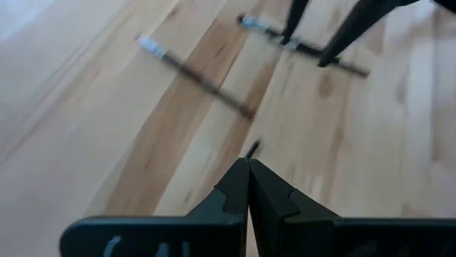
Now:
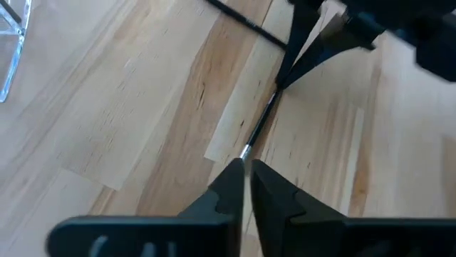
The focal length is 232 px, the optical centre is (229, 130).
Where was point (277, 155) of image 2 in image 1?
hidden
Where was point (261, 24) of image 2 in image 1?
[221, 85]
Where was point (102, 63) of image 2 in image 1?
[40, 130]
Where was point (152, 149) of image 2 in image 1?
hidden
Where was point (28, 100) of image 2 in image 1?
out of view
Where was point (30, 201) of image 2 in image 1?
out of view
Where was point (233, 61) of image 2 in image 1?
[186, 127]
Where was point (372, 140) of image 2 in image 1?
hidden
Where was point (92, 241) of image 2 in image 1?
on the gripper
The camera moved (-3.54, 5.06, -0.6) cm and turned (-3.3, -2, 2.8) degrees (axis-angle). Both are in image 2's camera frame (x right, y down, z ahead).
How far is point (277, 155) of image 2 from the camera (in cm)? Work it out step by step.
Same point in image 1: hidden, so can't triangulate
Estimated depth ≈ 19.6 cm
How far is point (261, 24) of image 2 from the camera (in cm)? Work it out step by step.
Same point in image 1: (221, 85)
Lens distortion: small
With the camera's turn undone = (221, 85) rotated by (3.3, 2, -2.8) degrees = (227, 71)
Parallax in y = 71 - 24 = 47 px
Pixels from centre = 71 - 130 = -59 px
Depth = (focal length * move down - pixels from centre * move ahead) / parallax = (232 * 5.06 - (-59) * (-0.6)) / 47 = (1173.92 - 35.4) / 47 = 1138.52 / 47 = 24.2 cm
